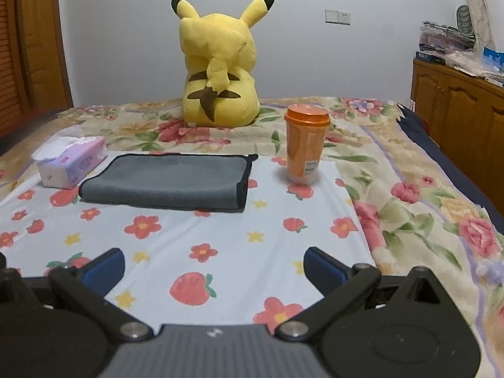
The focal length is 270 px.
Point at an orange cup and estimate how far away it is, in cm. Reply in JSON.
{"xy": [307, 121], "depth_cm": 41.8}
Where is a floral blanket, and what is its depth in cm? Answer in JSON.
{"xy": [415, 219], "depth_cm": 38.9}
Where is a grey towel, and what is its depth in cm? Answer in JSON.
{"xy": [162, 181], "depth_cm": 48.1}
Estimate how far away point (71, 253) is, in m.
0.344
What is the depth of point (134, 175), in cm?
51.2
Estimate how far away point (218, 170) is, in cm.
51.6
